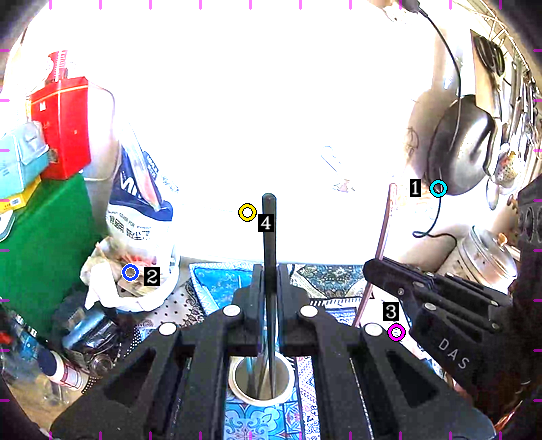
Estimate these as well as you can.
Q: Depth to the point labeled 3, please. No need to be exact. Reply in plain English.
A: The scene depth at the point labeled 3 is 39 centimeters.
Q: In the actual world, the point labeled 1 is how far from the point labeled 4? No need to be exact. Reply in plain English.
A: A straight line from the point labeled 1 to the point labeled 4 would be 39 centimeters long.
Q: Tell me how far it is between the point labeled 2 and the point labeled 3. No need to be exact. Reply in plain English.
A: The direct distance between the point labeled 2 and the point labeled 3 works out to 61 centimeters.
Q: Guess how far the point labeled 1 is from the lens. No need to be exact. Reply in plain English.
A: The point labeled 1 lies at roughly 31 centimeters from the camera.
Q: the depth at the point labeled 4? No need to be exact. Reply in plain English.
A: The scene depth at the point labeled 4 is 39 centimeters.
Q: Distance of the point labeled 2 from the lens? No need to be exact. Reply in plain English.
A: From the lens, the point labeled 2 is about 33 centimeters away.
